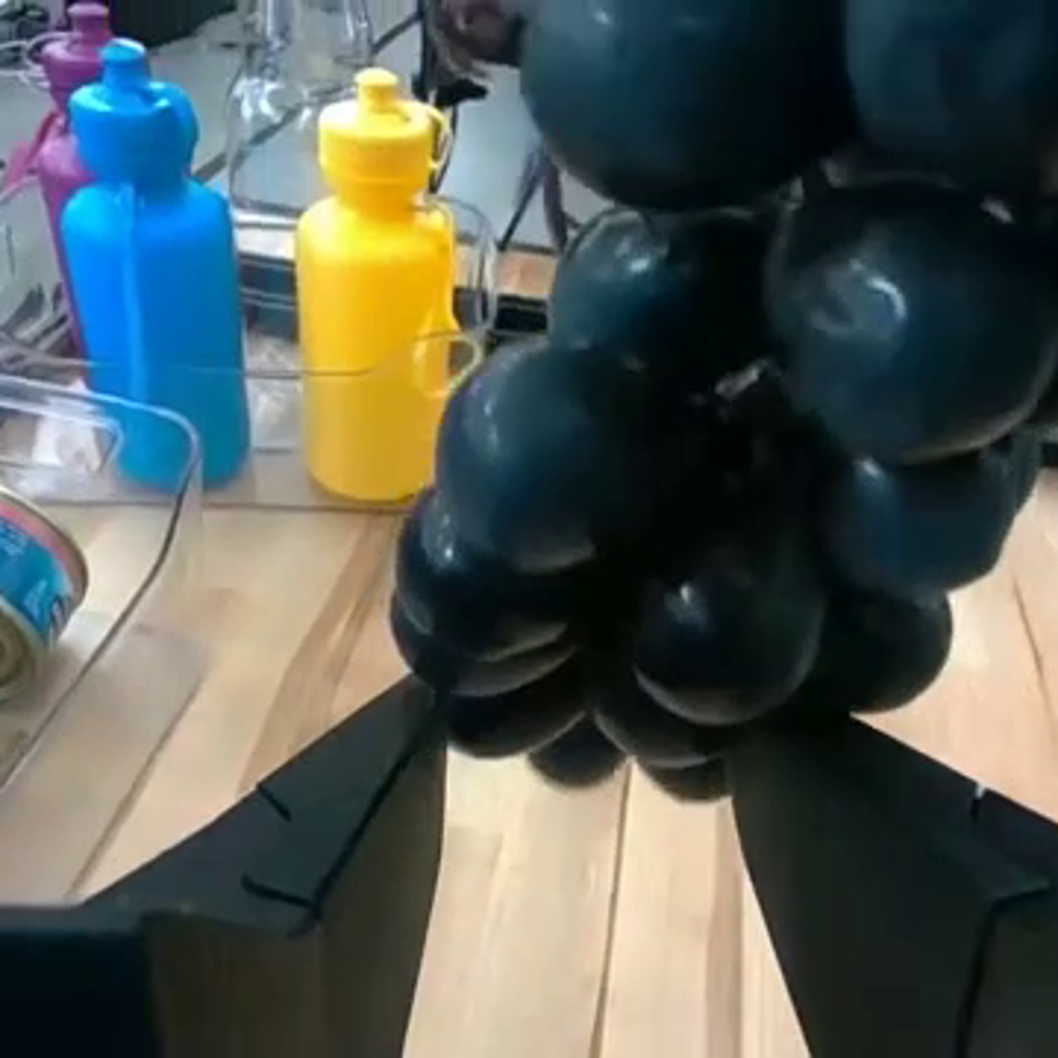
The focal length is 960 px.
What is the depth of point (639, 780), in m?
0.37
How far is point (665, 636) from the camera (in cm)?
8.6
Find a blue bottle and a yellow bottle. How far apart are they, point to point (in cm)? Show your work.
Blue bottle: pixel (160, 265), depth ≈ 40.4 cm
Yellow bottle: pixel (371, 280), depth ≈ 40.7 cm
Difference across the image ≈ 9.0 cm
Depth difference = 40.7 - 40.4 = 0.3 cm
Distance = √(difference across the image² + depth difference²) = √(9.0² + 0.3²) = 9.0 cm
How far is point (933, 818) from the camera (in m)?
0.07
